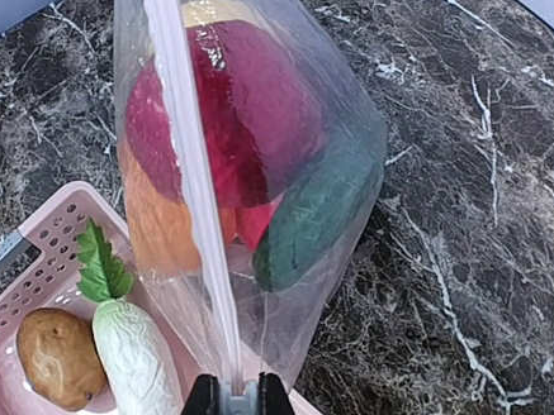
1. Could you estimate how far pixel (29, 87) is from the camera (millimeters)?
Approximately 448 millimeters.
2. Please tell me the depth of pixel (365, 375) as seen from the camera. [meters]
Approximately 0.311 meters.
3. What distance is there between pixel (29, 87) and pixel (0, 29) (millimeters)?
Approximately 205 millimeters.
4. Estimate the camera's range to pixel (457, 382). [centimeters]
Approximately 30.3 centimeters.
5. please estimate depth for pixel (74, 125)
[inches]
Approximately 16.5 inches.
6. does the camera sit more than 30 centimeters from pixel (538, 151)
Yes.
